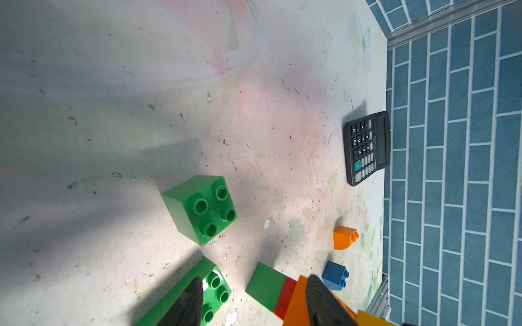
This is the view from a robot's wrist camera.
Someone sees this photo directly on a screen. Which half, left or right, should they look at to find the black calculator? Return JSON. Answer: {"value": "right"}
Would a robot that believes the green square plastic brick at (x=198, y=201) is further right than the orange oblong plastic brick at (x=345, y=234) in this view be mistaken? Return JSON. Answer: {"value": "yes"}
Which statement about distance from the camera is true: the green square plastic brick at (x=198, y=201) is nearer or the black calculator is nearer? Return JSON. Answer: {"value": "the green square plastic brick is nearer"}
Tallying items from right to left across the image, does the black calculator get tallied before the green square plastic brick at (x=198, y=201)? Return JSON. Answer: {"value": "yes"}
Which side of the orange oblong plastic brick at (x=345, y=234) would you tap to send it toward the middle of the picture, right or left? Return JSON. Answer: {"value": "right"}
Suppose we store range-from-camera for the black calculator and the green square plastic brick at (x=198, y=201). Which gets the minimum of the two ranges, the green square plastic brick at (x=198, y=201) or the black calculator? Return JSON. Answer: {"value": "the green square plastic brick"}
